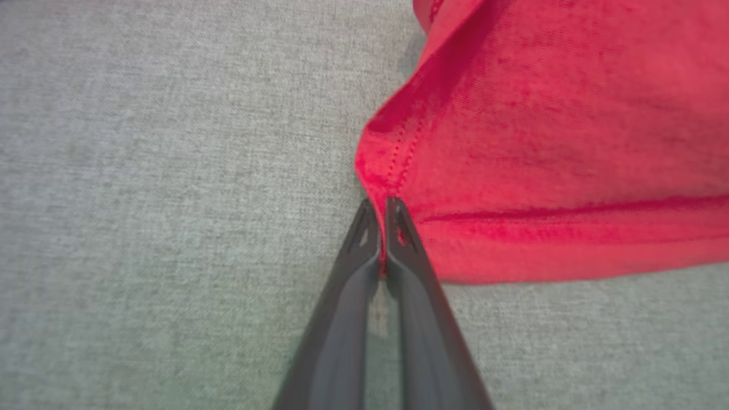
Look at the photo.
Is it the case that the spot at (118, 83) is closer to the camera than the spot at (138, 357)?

no

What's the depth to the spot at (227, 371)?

That's 8.3 cm.

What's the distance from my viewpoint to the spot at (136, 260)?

About 8.7 cm.

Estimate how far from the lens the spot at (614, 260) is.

Looks like 10.2 cm.

